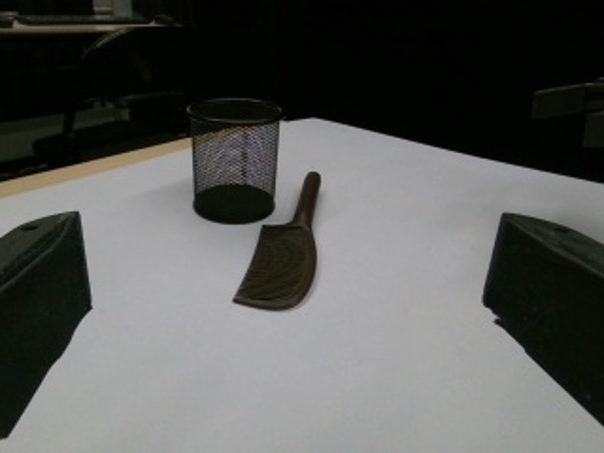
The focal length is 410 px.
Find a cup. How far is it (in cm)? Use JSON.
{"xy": [234, 123], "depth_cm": 33.9}
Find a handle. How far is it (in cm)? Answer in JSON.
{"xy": [306, 206], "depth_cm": 39.4}
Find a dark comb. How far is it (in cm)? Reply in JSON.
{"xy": [278, 278], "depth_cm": 30.7}
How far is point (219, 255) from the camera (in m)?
0.342
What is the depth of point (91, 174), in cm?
53.2
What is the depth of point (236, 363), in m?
0.241
